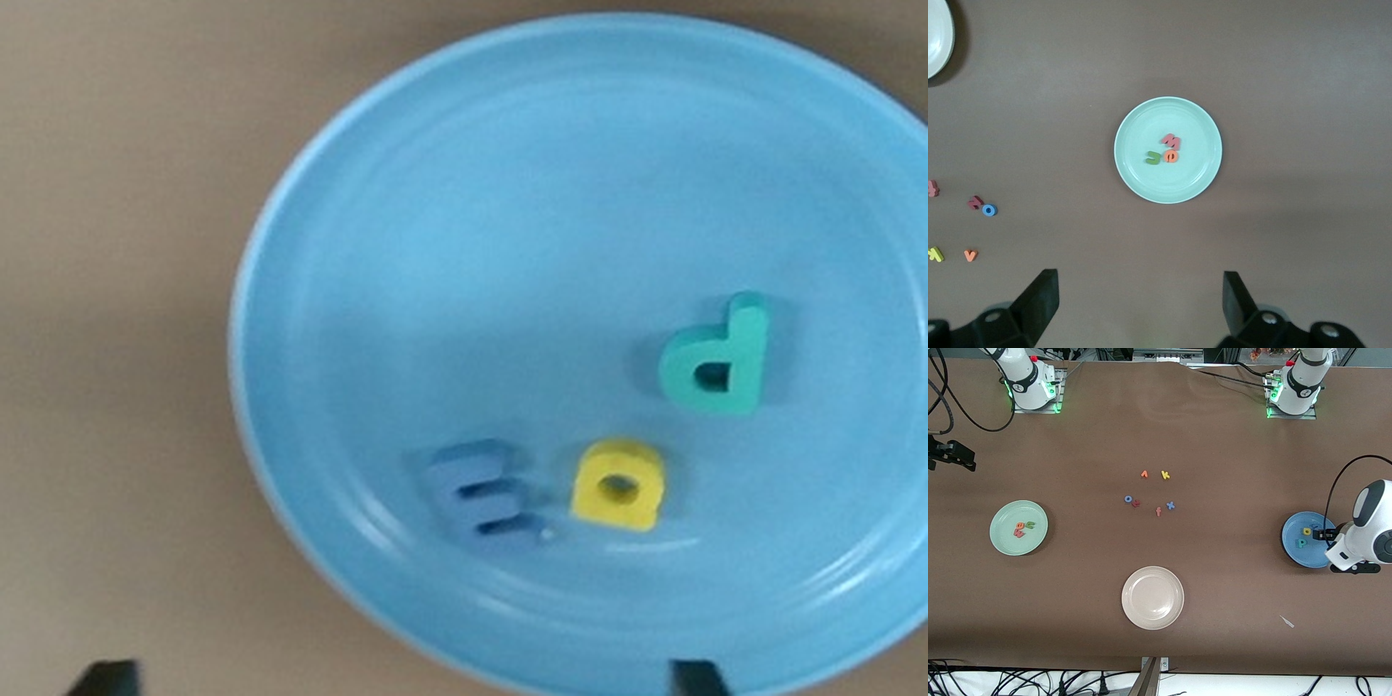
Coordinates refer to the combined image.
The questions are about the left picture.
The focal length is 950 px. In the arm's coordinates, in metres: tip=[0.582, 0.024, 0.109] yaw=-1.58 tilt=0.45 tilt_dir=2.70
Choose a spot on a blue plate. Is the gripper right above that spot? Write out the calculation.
Blue plate: at (415, 220)
Going straight down, the gripper lands at: (505, 373)
Offset right in the image ≈ -0.023 m
Offset up in the image ≈ 0.043 m
Image right, in the arm's axes = (cos(yaw), sin(yaw)) = (cos(-1.58), sin(-1.58)) = (-0.009, -1.000)
Image up, in the arm's axes = (-sin(yaw), cos(yaw)) = (1.000, -0.009)
Move = offset right × image right + offset up × image up = -0.023 × (-0.009, -1.000) + 0.043 × (1.000, -0.009) = (0.043, 0.023) m
Goal = tip + move = (0.582, 0.024) + (0.043, 0.023) = (0.625, 0.047) m
Length of the move = √(0.043² + 0.023²) = 0.049 m
Lined up (within 0.02 m)? 0.049 ≥ 0.02, so no
